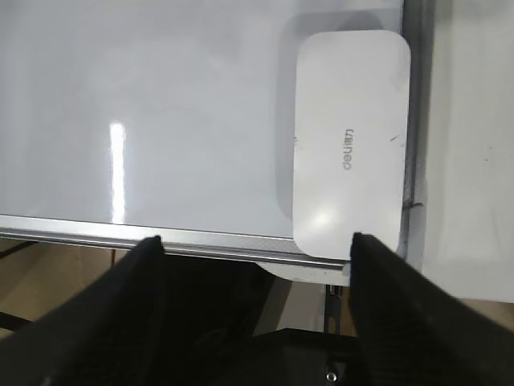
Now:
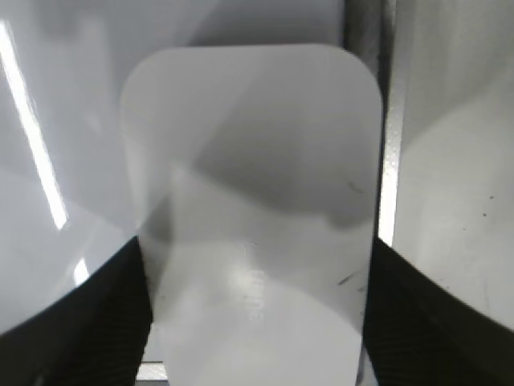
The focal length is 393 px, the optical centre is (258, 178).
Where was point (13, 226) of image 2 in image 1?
[218, 137]
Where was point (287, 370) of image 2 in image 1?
[361, 196]
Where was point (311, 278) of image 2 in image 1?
[379, 141]
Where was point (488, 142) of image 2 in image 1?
[482, 112]
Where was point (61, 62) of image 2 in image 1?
[271, 52]
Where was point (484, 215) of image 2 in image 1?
[484, 160]
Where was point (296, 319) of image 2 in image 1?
[369, 164]
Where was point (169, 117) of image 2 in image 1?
[326, 59]
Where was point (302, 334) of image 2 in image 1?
[371, 174]
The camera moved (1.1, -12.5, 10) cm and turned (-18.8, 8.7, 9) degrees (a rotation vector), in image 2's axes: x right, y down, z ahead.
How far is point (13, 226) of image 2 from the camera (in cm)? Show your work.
Match in image 1: (218, 137)
Lens distortion: small
With the camera's turn undone = (218, 137) rotated by (18.8, -8.7, -9) degrees = (131, 7)
Parallax in y = 7 − 226 = -219 px
Pixels from centre = 7 − 178 = -171 px
Depth = (focal length × move down − pixels from centre × move ahead) / parallax = (393 × (-12.5) − (-171) × 10) / (-219) = (-4912.5 − (-1710)) / (-219) = -3202.5 / (-219) = 14.6 cm
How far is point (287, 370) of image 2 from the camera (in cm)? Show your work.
Match in image 1: (361, 196)
Lens distortion: small
With the camera's turn undone = (361, 196) rotated by (18.8, -8.7, -9) degrees = (293, 53)
Parallax in y = 53 − 370 = -317 px
Pixels from centre = 53 − 178 = -125 px
Depth = (focal length × move down − pixels from centre × move ahead) / parallax = (393 × (-12.5) − (-125) × 10) / (-317) = (-4912.5 − (-1250)) / (-317) = -3662.5 / (-317) = 11.6 cm
